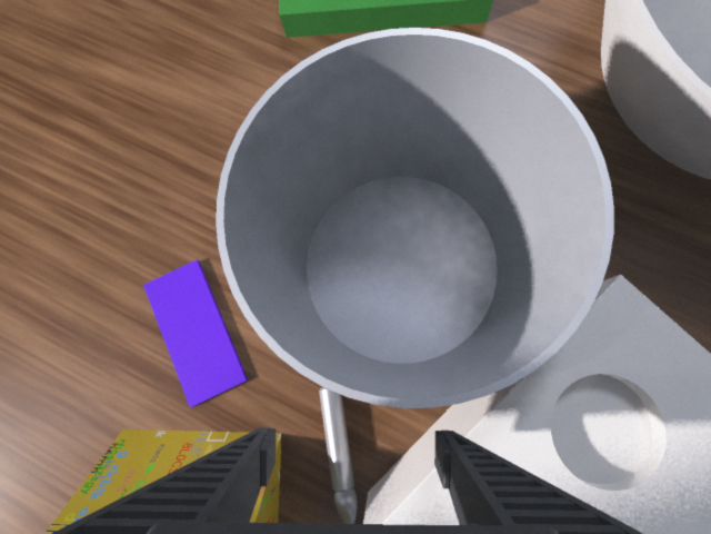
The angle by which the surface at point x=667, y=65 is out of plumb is 15 deg.
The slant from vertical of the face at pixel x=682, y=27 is 90 deg.
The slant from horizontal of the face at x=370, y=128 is 85 deg.
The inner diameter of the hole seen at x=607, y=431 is 3.5 centimeters.
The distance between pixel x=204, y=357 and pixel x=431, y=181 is 13.7 centimeters.
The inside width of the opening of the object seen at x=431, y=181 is 10.6 centimeters.
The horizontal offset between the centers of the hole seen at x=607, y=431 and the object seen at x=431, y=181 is 9.1 centimeters.
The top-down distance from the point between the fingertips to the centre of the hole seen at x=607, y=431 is 7.9 centimeters.
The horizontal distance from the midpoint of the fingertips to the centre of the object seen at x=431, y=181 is 7.0 centimeters.
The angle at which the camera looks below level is 78 deg.
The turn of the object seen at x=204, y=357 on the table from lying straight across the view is 65 deg.
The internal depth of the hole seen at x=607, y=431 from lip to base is 0.8 centimeters.
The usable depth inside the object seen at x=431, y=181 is 9.4 centimeters.
